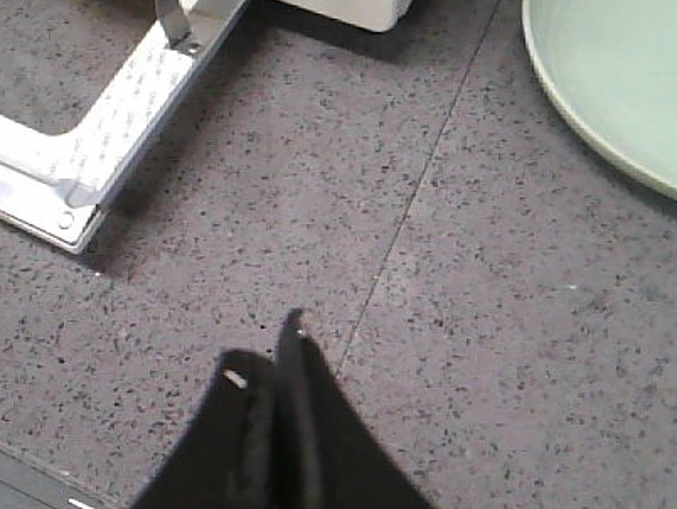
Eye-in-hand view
1. What's the distance from my viewpoint to the point at 415,226? No need to be exact.
Roughly 0.36 m.
2. Pick the farther one: the point at 66,369 or the point at 452,76.
The point at 452,76.
3. If I drew a straight line from the point at 145,309 to the point at 415,226, how long would it be? No need to be exact.
Roughly 0.12 m.
4. Determine whether the point at 438,327 is positioned at a distance of less than 0.8 m from the camera.
Yes.
